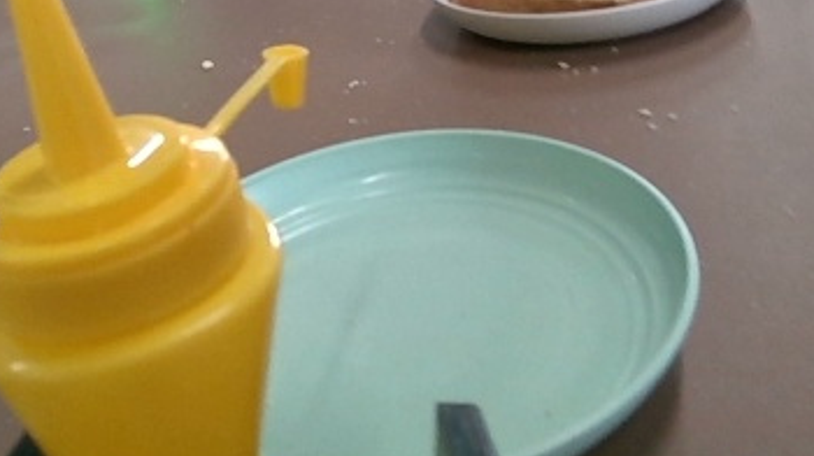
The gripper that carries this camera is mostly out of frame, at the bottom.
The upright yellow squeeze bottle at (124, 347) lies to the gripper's left.
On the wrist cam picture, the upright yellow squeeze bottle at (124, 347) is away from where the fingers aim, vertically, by 39 mm up.
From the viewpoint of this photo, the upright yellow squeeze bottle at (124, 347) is 107 mm away.
